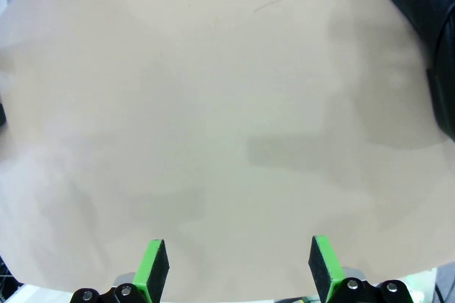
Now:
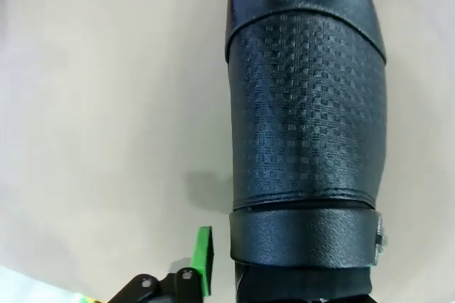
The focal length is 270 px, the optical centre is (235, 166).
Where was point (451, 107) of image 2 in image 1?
[176, 140]
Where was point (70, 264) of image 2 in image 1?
[72, 271]
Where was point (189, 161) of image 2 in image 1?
[89, 201]
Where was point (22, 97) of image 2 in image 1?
[31, 182]
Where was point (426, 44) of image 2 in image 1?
[144, 114]
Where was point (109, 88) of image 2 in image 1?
[57, 175]
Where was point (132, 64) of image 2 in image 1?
[59, 164]
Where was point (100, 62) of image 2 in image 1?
[51, 165]
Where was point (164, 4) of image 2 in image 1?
[60, 138]
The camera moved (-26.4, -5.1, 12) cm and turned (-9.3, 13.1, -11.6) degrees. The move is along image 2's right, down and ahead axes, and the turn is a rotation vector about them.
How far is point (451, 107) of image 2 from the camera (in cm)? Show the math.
In image 1: (176, 140)
Lens distortion: too large to triangulate
Estimated depth ~ 13.9 cm
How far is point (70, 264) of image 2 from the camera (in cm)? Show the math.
In image 1: (72, 271)
Lens distortion: too large to triangulate
Estimated depth ~ 26.3 cm
